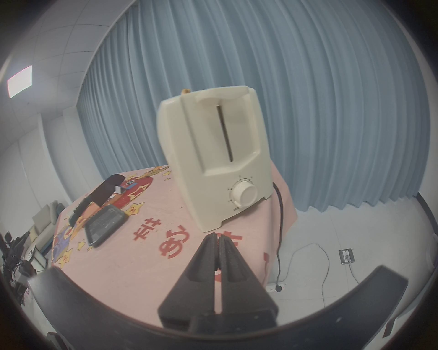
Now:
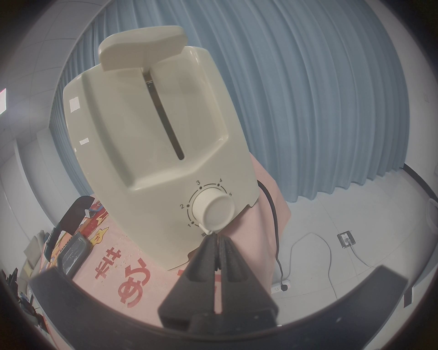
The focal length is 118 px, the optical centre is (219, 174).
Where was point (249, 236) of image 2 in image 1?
[262, 217]
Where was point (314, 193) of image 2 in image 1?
[325, 206]
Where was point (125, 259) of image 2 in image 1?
[165, 225]
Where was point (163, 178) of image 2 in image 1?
[221, 171]
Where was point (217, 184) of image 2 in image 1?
[249, 179]
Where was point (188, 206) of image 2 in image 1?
[231, 189]
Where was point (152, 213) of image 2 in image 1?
[211, 190]
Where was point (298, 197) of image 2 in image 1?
[309, 207]
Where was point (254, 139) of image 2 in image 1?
[275, 144]
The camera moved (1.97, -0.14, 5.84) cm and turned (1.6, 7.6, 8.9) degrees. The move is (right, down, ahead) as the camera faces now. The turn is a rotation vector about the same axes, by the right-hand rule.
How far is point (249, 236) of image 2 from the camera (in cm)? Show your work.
In image 1: (262, 217)
Lens distortion: too large to triangulate
Depth ≈ 9.6 cm
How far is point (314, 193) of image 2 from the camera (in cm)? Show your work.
In image 1: (325, 206)
Lens distortion: too large to triangulate
Depth ≈ 86.9 cm
